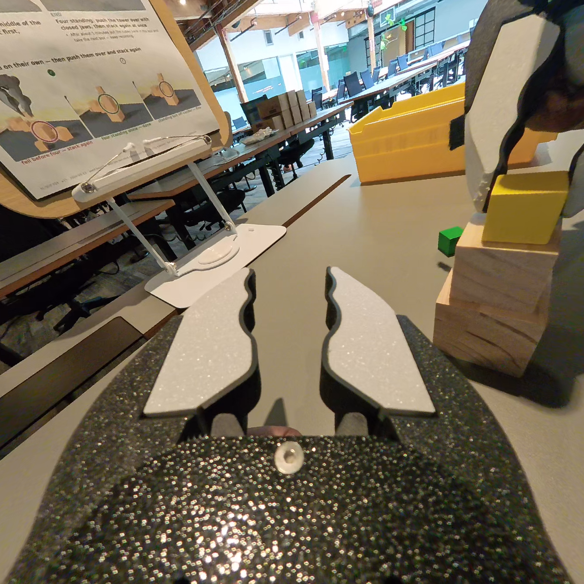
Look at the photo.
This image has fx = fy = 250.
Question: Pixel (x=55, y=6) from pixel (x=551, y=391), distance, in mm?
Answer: Straight line: 597 mm.

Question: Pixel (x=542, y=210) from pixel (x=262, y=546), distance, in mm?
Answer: Straight line: 154 mm.

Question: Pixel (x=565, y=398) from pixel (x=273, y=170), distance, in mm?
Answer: Straight line: 2711 mm.

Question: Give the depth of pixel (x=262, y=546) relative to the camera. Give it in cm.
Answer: 3.9 cm from the camera.

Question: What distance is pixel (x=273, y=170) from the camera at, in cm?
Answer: It's 249.4 cm away.

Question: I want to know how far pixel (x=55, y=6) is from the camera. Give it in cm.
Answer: Its depth is about 28.5 cm.

